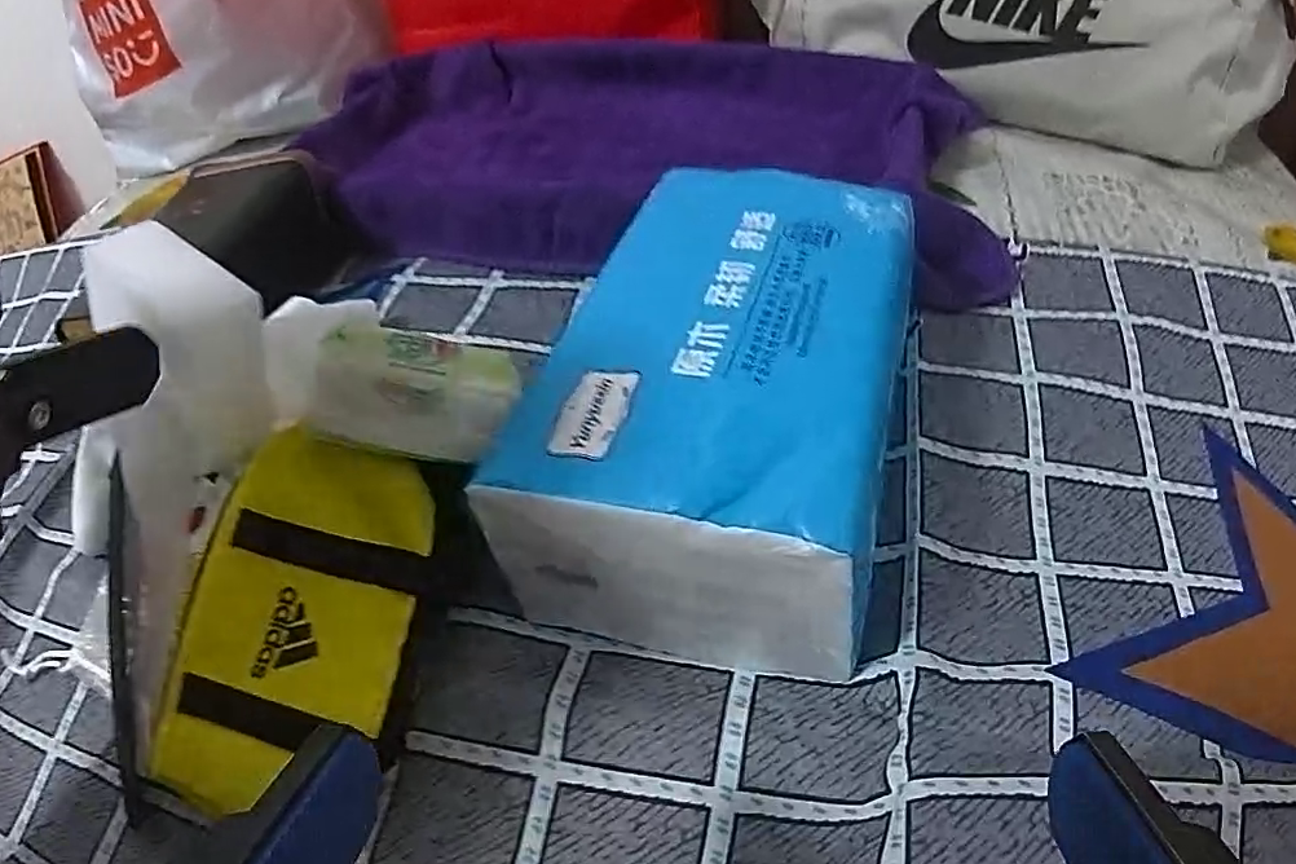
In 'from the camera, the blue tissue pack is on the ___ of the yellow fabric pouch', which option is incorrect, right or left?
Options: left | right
left
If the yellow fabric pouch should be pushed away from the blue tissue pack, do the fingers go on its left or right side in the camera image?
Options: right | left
right
